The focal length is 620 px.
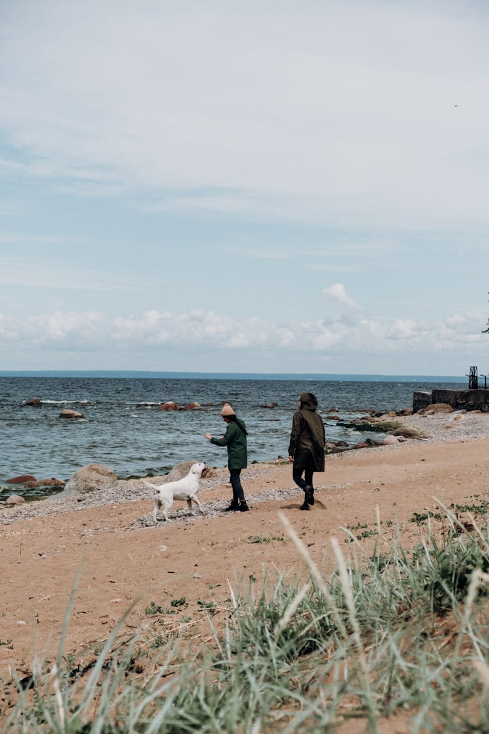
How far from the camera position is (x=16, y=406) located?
62406mm

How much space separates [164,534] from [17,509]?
7.22 meters

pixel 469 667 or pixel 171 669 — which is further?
pixel 171 669

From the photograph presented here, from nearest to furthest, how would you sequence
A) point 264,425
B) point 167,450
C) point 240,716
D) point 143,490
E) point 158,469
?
point 240,716 → point 143,490 → point 158,469 → point 167,450 → point 264,425

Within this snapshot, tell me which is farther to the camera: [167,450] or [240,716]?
[167,450]

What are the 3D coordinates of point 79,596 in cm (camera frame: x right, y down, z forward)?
(-187, 258, 699)

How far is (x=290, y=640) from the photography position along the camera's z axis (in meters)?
3.17

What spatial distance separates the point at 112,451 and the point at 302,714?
90.1 ft

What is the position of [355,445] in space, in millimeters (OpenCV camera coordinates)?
(5046, 3551, 28125)

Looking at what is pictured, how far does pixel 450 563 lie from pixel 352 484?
36.5 ft

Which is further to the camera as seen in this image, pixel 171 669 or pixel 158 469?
pixel 158 469

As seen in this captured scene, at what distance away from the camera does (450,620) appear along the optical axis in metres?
3.17

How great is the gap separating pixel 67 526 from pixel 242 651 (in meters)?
10.3

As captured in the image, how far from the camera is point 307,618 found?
12.8 ft

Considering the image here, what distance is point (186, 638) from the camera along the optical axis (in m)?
4.69

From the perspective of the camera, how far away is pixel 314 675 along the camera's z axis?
9.60ft

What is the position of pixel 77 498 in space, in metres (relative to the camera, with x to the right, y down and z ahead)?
(-4.68, 3.70, 17.39)

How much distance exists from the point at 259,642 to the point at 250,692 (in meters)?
0.77

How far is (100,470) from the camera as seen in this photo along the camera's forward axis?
786 inches

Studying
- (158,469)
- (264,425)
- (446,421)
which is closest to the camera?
(158,469)

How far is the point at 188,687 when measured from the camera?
2.73 metres

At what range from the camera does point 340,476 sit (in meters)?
17.0

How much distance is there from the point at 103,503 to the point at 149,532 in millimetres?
5789
